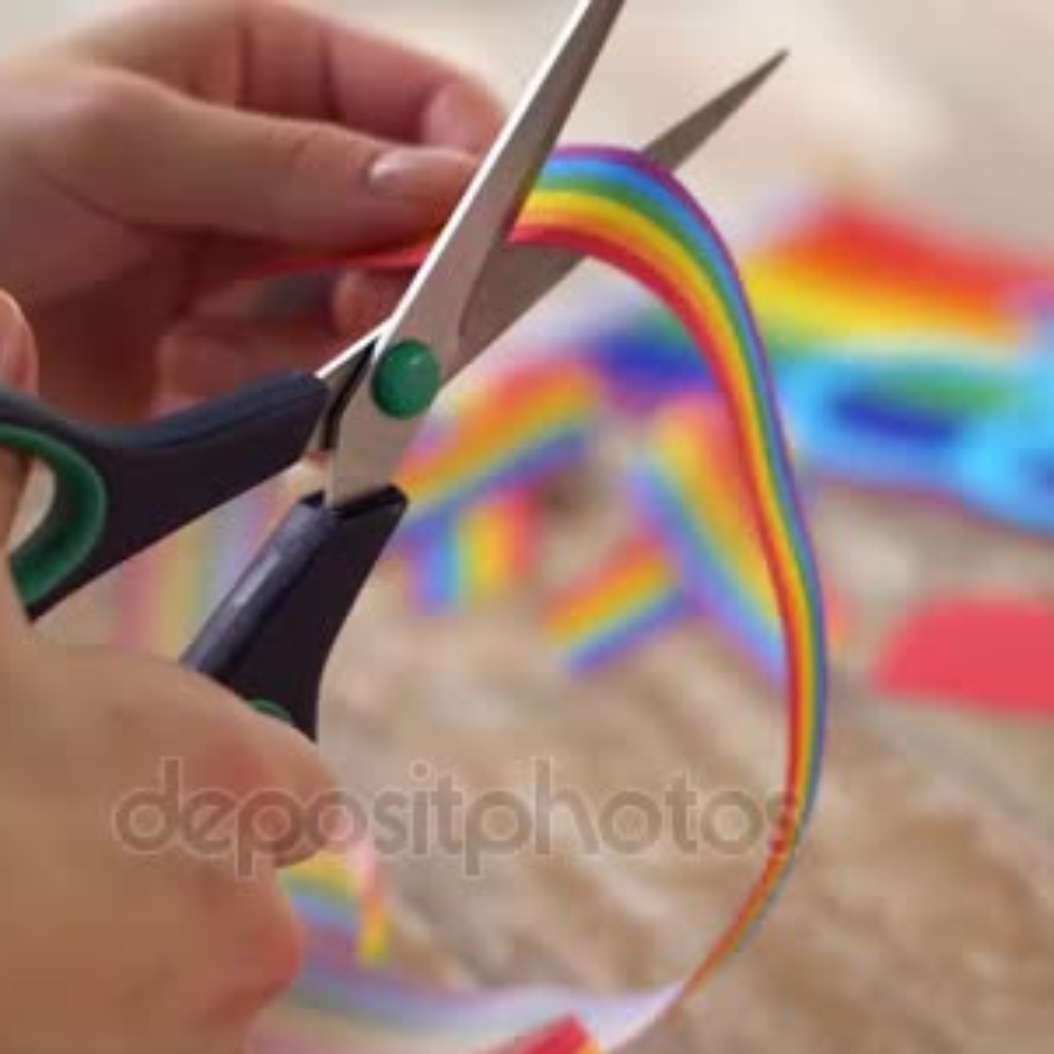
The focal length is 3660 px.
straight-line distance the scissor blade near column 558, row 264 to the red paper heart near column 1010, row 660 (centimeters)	19.4
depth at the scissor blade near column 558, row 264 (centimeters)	64.7
